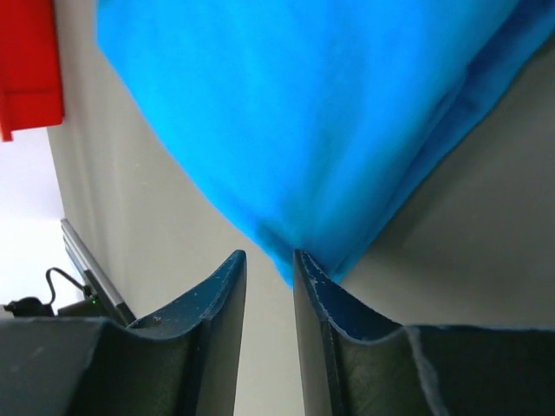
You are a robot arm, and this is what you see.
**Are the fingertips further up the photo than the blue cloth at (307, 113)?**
No.

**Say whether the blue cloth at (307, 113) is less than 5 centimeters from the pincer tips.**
No.

